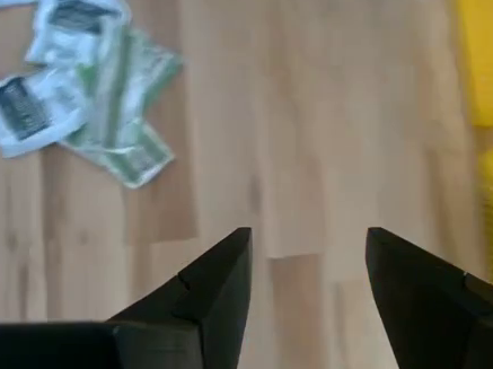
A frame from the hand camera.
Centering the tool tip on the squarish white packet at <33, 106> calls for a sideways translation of 6in to the left.
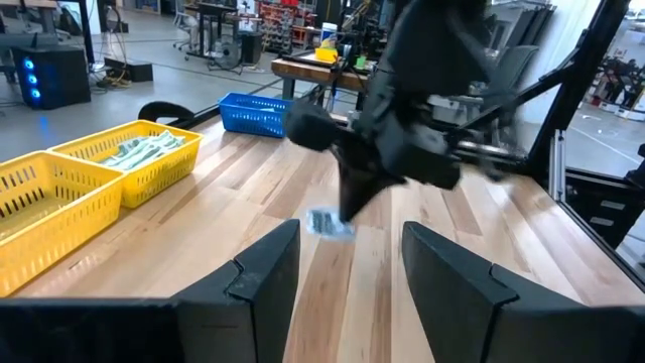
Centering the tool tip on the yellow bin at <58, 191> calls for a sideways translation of 13in to the left.
